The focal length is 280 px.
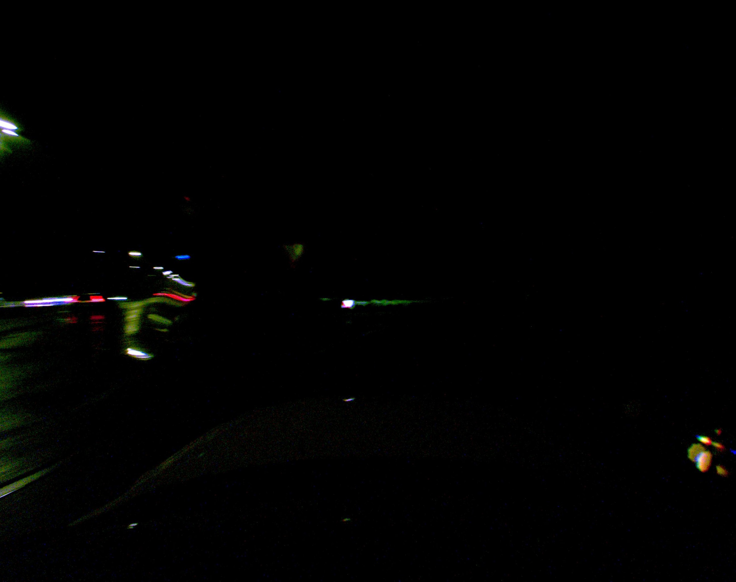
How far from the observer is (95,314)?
20.5 meters

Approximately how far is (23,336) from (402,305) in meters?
18.3

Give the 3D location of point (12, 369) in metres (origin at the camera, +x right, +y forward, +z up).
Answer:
(-7.25, 5.53, -1.58)

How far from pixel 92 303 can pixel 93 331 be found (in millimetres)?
13591

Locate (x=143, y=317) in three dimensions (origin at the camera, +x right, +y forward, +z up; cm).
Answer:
(-451, 541, -55)

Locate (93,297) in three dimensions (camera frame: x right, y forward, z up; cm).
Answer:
(-2095, 2062, -64)

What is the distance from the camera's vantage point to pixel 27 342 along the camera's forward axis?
8520 mm

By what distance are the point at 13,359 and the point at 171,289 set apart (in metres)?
38.4

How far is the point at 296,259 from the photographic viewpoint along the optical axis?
9119mm

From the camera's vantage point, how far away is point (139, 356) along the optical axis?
644cm

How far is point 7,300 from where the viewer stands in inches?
848

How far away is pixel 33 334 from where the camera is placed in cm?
1017

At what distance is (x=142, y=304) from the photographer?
18.1 ft

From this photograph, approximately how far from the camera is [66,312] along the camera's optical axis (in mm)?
19673

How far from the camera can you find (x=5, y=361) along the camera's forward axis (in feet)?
20.6
